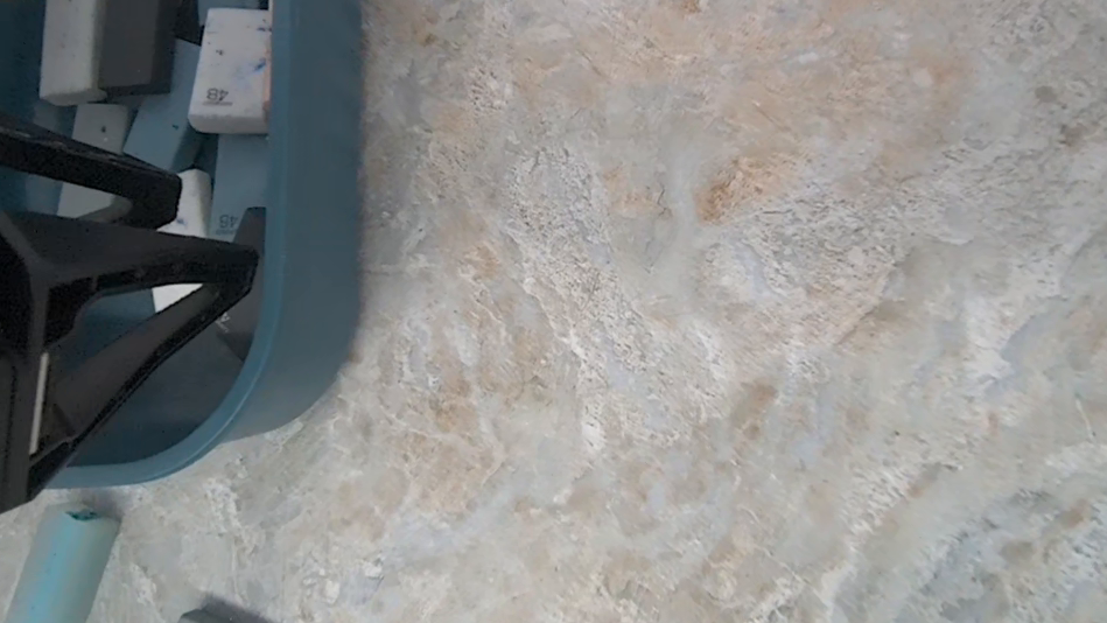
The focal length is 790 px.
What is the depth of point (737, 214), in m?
0.249
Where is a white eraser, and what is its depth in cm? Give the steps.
Pixel: (229, 105)
Endpoints: (228, 132), (232, 9)
Apparent span = √((232 - 228)² + (132 - 9)²) = 123 px
Physical span ≈ 4.4 cm
Distance = focal length × physical span / apparent span = 790 × 4.4 / 123 = 28.3 cm
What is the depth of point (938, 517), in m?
0.225
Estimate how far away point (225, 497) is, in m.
0.276
